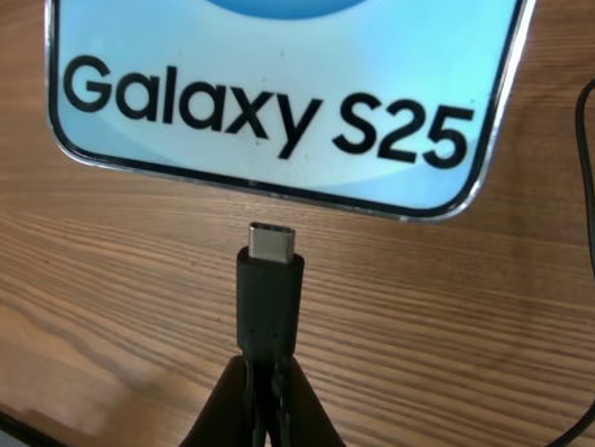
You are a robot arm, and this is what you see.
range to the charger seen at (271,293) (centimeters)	8.5
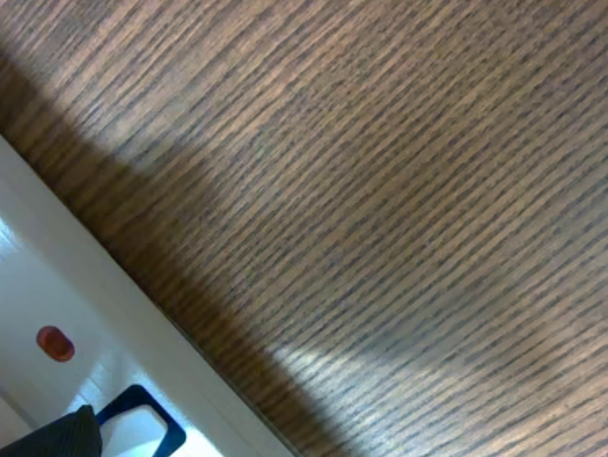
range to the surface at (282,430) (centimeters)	12.5
